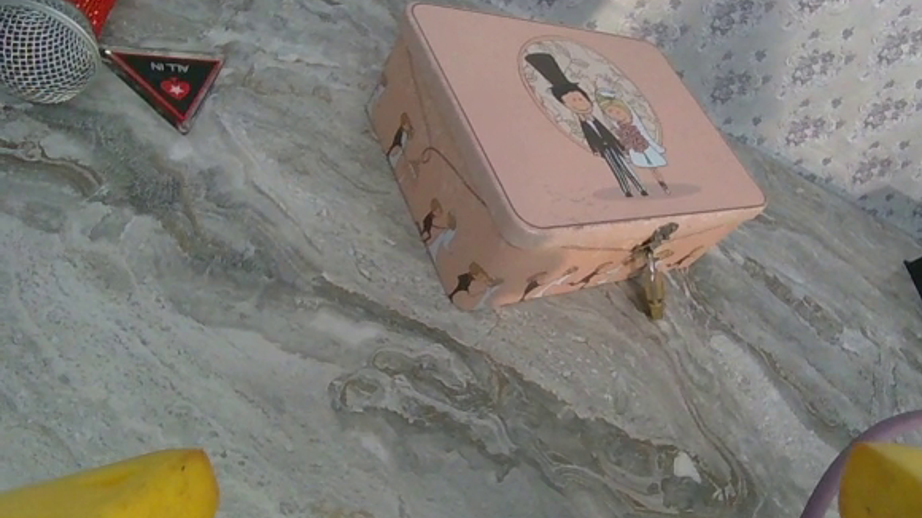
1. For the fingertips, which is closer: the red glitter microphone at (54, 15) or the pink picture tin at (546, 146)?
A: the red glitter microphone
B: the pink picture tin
B
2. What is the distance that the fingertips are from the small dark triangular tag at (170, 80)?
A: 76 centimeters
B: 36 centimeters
B
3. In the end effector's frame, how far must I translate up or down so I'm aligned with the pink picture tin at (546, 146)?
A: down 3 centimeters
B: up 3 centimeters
A
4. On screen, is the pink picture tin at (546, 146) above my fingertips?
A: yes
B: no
A
